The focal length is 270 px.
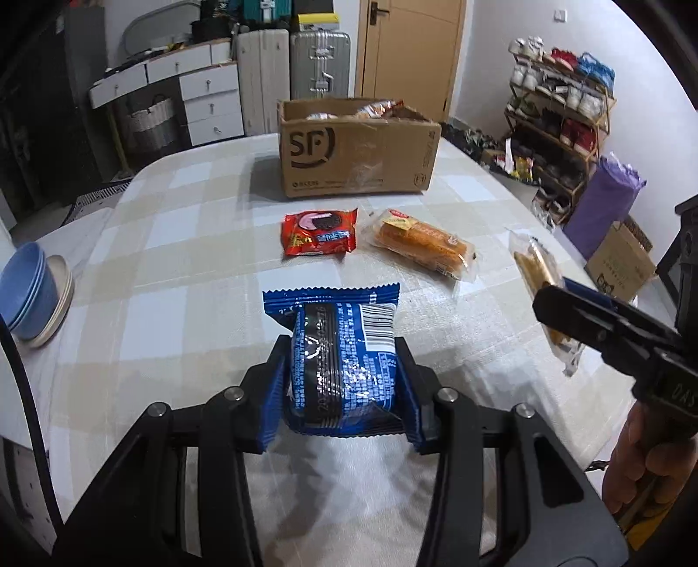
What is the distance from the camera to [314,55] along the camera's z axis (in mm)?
1336

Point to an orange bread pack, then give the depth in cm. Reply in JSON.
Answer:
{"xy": [425, 242], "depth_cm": 29.1}

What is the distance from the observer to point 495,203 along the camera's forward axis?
1.372 ft

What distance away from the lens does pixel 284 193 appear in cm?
38.1

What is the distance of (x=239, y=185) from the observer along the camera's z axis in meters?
0.42

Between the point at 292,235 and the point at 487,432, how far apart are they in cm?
28.2

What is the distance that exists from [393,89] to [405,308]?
2795 millimetres

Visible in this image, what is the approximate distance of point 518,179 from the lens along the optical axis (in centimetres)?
100.2

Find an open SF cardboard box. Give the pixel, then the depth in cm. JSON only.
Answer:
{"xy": [356, 151], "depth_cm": 34.6}

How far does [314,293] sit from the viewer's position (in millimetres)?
114

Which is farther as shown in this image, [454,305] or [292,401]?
[454,305]

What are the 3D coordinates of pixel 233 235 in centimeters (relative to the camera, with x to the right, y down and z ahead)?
(-15.0, -5.8, 33.4)

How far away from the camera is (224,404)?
0.07 m

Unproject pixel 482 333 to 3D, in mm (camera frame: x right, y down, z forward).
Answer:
(141, 56, 245)

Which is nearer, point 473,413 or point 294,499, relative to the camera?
point 473,413

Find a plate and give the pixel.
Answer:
(64,296)

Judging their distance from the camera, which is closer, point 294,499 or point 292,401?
point 292,401

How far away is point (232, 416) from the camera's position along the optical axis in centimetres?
6.5

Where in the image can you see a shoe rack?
[559, 127]

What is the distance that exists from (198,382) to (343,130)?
1.115 feet

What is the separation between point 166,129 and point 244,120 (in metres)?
0.64

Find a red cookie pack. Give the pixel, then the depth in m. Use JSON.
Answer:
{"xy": [321, 231], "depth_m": 0.305}

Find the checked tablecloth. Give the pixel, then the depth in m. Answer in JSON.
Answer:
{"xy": [175, 262], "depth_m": 0.299}
